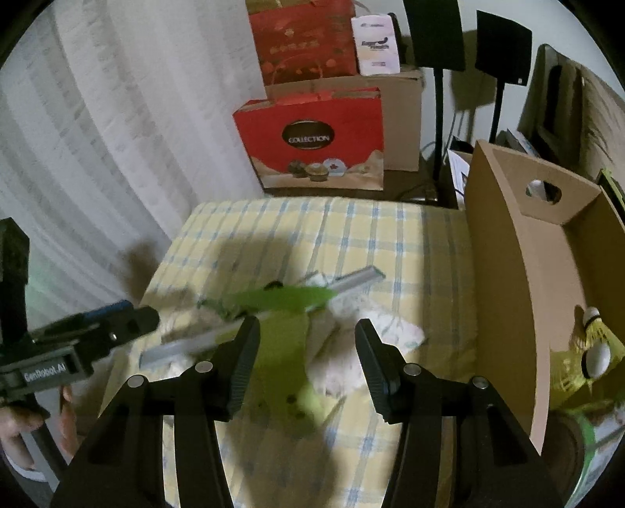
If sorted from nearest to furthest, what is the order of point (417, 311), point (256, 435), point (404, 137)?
1. point (256, 435)
2. point (417, 311)
3. point (404, 137)

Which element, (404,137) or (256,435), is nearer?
(256,435)

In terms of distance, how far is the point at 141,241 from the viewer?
1.114 feet

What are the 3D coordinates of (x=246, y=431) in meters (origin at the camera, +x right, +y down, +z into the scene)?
(-0.049, 0.141, 0.157)

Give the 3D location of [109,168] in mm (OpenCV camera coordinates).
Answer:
(-280, -130, 237)

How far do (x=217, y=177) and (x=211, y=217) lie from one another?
0.131m

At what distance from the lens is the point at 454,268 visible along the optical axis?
206mm

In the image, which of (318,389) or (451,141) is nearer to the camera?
(318,389)

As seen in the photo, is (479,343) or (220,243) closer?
(479,343)

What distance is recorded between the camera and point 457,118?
0.669 m

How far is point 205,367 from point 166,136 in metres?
0.376

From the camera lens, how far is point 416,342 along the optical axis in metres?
0.169

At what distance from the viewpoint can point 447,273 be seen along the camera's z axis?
0.672ft

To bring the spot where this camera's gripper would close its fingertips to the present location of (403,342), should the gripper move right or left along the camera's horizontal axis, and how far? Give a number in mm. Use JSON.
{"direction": "right", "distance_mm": 76}

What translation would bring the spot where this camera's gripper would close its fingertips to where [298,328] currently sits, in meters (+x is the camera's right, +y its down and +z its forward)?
(-0.007, 0.014, 0.045)

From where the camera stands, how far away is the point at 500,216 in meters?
0.140

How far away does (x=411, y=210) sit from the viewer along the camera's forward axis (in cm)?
25.8

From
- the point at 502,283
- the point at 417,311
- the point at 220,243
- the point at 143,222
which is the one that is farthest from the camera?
the point at 143,222

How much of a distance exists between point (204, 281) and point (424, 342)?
237 millimetres

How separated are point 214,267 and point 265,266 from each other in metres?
0.067

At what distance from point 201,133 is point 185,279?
256 millimetres

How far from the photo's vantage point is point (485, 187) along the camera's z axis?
169 mm

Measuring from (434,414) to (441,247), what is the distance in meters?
0.207

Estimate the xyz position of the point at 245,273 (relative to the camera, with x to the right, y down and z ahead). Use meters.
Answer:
(-0.066, 0.015, 0.255)

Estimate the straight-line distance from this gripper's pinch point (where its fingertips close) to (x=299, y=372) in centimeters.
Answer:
5.1

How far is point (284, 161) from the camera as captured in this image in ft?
1.775

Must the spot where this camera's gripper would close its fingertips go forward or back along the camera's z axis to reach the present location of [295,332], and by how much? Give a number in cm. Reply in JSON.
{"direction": "forward", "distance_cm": 4.2}
